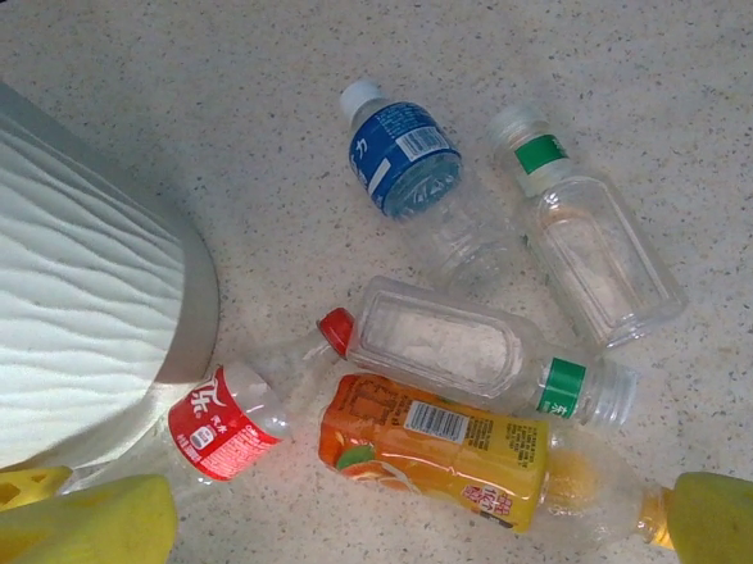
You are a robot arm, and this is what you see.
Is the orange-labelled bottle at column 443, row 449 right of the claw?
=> Yes.
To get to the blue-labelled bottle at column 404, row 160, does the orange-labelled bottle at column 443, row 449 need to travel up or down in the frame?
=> up
